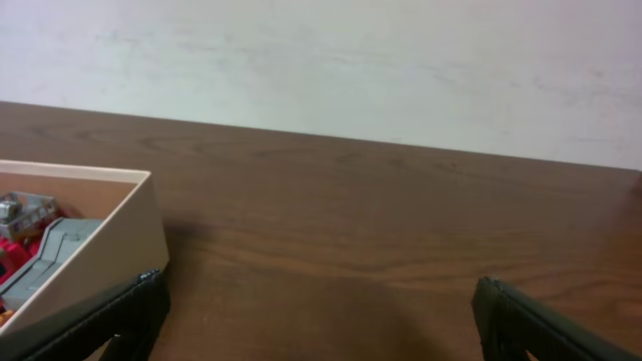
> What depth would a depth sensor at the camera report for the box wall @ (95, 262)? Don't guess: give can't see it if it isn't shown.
Approximately 19.9 cm
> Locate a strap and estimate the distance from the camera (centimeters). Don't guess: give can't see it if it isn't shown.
can't see it
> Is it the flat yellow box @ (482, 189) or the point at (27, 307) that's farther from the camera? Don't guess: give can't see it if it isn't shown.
can't see it
